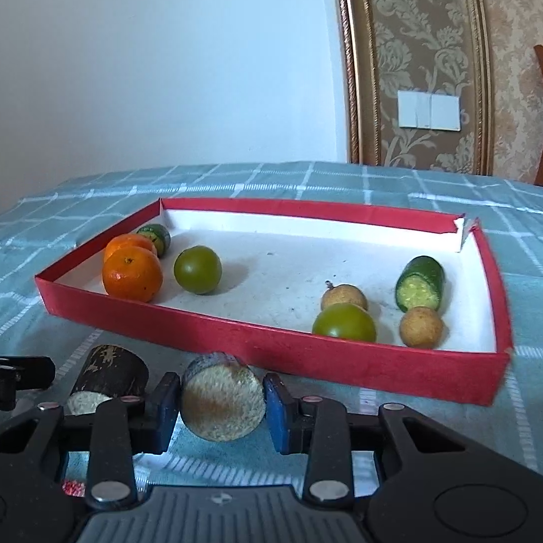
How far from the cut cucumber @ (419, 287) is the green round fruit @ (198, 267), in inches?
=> 5.8 in or so.
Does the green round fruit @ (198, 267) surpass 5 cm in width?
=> no
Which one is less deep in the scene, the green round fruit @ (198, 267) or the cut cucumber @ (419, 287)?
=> That's the cut cucumber.
